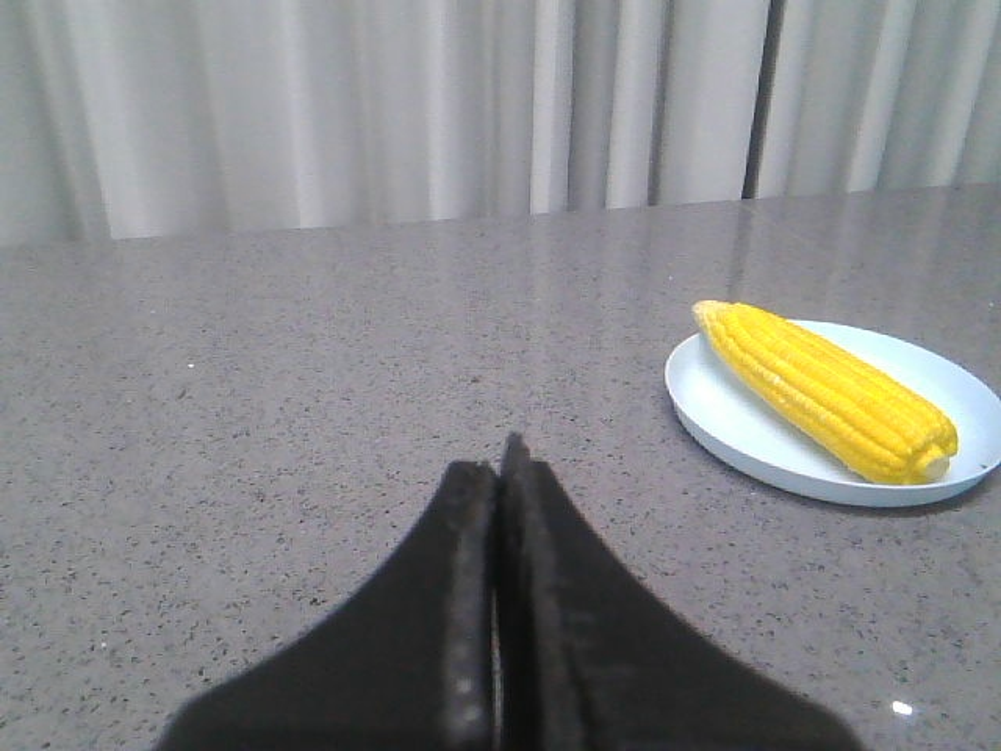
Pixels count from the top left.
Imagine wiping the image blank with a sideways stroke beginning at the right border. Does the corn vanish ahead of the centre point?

yes

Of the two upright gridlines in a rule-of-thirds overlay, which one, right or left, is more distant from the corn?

left

